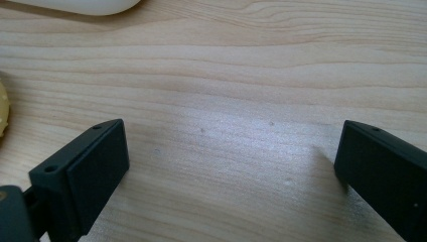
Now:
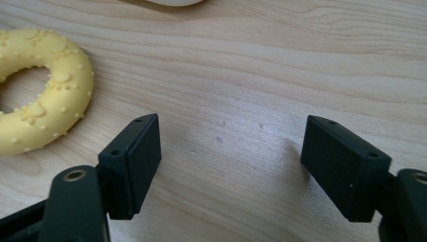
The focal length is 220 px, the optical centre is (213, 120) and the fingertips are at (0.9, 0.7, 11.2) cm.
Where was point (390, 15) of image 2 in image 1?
[325, 3]
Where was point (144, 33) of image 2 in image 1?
[72, 47]
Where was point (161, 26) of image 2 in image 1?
[91, 38]
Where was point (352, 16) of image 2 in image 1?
[290, 7]
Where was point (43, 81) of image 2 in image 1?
out of view
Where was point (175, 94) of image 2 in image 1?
[108, 109]
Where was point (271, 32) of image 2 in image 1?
[209, 32]
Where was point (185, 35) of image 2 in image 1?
[118, 45]
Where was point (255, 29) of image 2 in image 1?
[191, 31]
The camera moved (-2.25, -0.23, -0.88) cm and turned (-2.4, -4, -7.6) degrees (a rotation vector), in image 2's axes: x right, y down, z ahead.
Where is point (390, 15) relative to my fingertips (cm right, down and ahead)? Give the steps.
Same point in image 1: (325, 3)
Lens distortion: small
Corrected for the turn = (325, 3) rotated by (2.4, 4, 7.6) degrees = (364, 4)
Shift in x = 364 - 390 = -26 px
Pixels from centre = 364 - 213 = 151 px
Depth = (focal length · move right - pixels from centre · move ahead) / shift = (220 · (-2.25) - 151 · (-0.88)) / (-26) = (-495 - (-132.88)) / (-26) = -362.12 / (-26) = 13.9 cm
Right of the camera = (x - centre x) · depth / focal length = (390 - 213) · 13.9 / 220 = 11.2 cm
Down from the camera = (y - centre y) · depth / focal length = (15 - 120) · 13.9 / 220 = -6.6 cm
From the fingertips = (right, down, depth) - fingertips = (11.2, -6.6, 13.9) - (0.9, 0.7, 11.2) = (10.3, -7.3, 2.7) cm
Would the fingertips close on that exact spot? no
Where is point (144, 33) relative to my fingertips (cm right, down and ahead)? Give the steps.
Same point in image 1: (72, 47)
Lens distortion: small
Corrected for the turn = (72, 47) rotated by (2.4, 4, 7.6) degrees = (102, 23)
Shift in x = 102 - 144 = -42 px
Pixels from centre = 102 - 213 = -111 px
Depth = (focal length · move right - pixels from centre · move ahead) / shift = (220 · (-2.25) - (-111) · (-0.88)) / (-42) = (-495 - 97.68) / (-42) = -592.68 / (-42) = 14.1 cm
Right of the camera = (x - centre x) · depth / focal length = (144 - 213) · 14.1 / 220 = -4.4 cm
Down from the camera = (y - centre y) · depth / focal length = (33 - 120) · 14.1 / 220 = -5.6 cm
From the fingertips = (right, down, depth) - fingertips = (-4.4, -5.6, 14.1) - (0.9, 0.7, 11.2) = (-5.3, -6.3, 2.9) cm
Would the fingertips close on that exact spot? no
